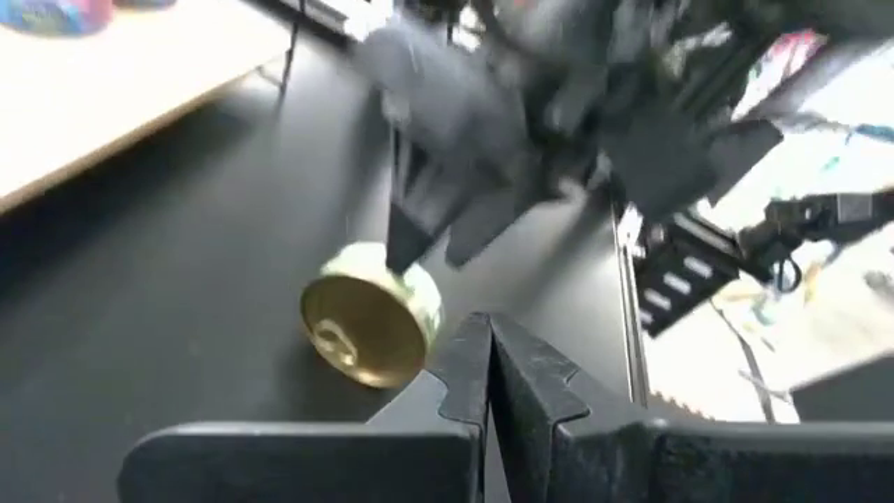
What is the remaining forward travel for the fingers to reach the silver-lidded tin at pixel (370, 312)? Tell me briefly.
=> Close to 5.2 in.
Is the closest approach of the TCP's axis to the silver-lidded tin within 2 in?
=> No
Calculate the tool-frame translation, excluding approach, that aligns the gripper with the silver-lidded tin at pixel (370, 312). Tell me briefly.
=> Move 2.2 in left and 2.4 in down.
